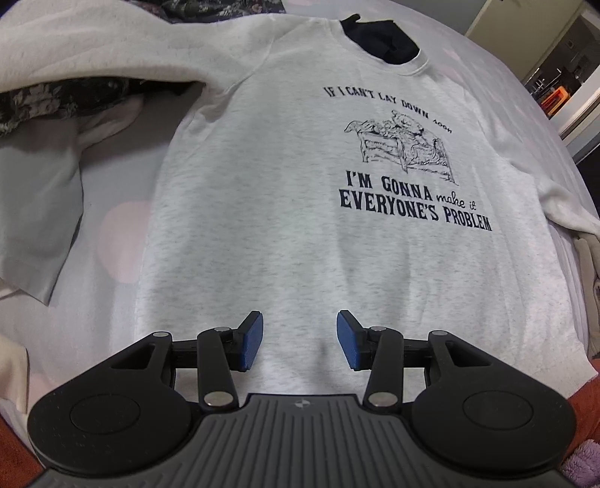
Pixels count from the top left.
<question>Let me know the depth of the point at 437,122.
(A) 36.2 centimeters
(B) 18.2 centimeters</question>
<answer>(A) 36.2 centimeters</answer>
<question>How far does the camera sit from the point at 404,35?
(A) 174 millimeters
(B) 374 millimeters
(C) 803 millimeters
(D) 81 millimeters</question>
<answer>(B) 374 millimeters</answer>
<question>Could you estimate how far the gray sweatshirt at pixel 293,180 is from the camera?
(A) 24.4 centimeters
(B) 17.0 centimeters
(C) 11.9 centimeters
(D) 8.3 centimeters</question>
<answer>(A) 24.4 centimeters</answer>
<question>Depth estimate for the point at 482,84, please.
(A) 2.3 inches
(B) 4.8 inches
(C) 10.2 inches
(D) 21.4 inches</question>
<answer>(D) 21.4 inches</answer>
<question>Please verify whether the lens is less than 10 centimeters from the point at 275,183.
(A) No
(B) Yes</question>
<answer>(A) No</answer>
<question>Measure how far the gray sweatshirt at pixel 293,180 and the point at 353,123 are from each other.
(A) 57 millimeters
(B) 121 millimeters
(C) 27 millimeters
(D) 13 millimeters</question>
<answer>(B) 121 millimeters</answer>
